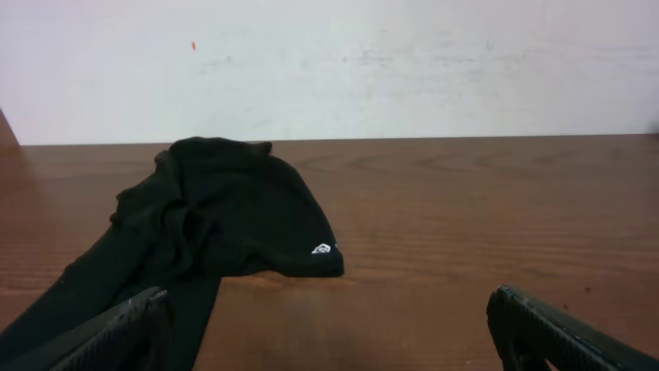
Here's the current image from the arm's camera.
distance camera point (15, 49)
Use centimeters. 53.1
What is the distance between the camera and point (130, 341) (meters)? 0.076
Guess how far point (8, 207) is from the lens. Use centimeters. 43.7
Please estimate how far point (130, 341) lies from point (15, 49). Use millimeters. 695
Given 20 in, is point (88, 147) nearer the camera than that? no
